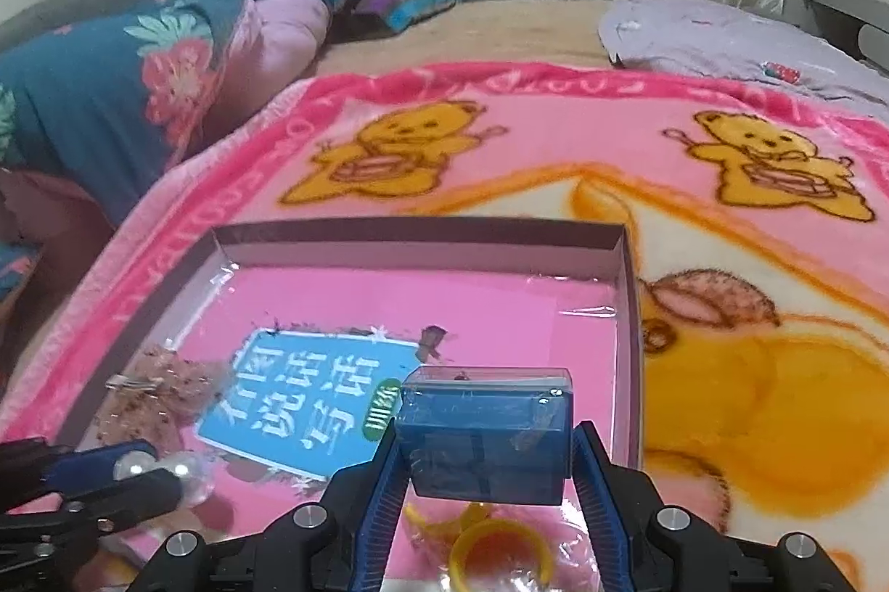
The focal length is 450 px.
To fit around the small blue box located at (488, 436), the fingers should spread 4.2 centimeters.
